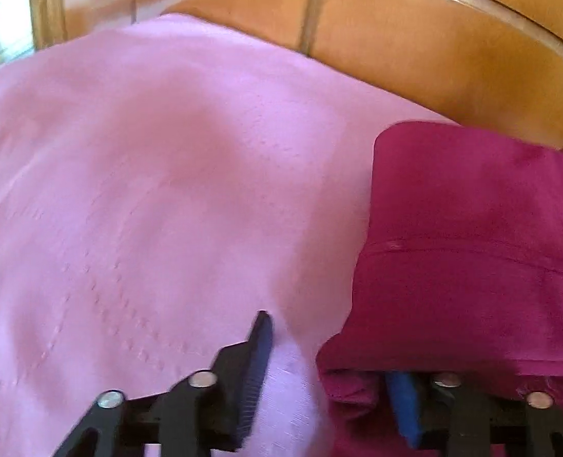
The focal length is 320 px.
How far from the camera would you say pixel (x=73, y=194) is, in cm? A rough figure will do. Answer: 18 centimetres
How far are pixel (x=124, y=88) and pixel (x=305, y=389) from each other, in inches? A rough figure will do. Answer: 13 inches
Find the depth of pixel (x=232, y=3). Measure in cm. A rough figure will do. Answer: 40 centimetres
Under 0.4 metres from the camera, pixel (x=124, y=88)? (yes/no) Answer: yes
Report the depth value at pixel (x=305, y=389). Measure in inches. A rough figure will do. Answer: 5 inches
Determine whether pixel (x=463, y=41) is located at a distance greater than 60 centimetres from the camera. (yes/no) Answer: no
